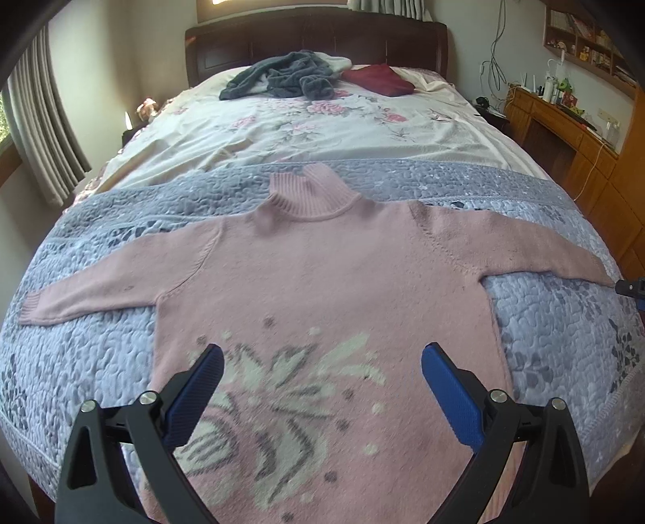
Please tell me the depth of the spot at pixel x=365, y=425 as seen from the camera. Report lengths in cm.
It's about 20.7 cm away.
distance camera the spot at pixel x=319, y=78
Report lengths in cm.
The spot at pixel x=319, y=78 sits about 79.4 cm away.
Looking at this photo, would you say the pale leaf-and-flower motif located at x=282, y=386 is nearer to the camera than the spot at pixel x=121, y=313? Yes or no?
yes
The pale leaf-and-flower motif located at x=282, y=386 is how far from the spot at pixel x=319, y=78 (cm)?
Roughly 108.8 cm in a straight line.
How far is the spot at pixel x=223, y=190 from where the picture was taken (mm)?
Somewhere near 456 mm.
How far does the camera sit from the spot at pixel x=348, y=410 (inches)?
Its depth is about 8.6 in.
